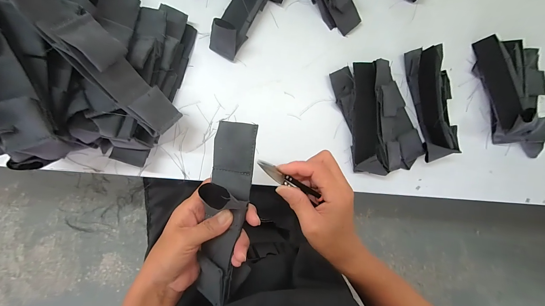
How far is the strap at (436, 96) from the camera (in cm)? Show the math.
Edge pixels: (421, 48), (443, 157)
Real size ≈ 20.4 cm
Size in pixels = √((443 − 421)² + (157 − 48)²) = 111 px
Focal length ≈ 240 px
Depth = focal length × real size ÷ size in pixels = 240 × 20.4 ÷ 111 = 44.1 cm
